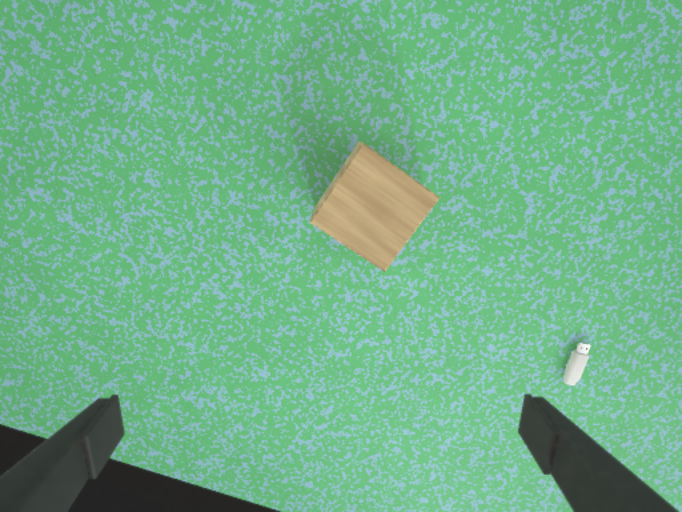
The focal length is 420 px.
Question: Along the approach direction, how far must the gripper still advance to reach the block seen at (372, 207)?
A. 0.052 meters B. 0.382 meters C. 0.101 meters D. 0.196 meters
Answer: C. 0.101 meters

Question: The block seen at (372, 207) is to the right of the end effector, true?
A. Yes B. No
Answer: A. Yes

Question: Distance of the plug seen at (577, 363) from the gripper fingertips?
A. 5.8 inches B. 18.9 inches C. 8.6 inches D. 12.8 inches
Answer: C. 8.6 inches

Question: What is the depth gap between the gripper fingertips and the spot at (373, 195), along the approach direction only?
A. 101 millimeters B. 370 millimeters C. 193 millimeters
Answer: A. 101 millimeters

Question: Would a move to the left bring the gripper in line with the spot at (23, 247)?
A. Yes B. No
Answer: A. Yes

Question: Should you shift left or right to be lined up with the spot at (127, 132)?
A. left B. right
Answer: A. left

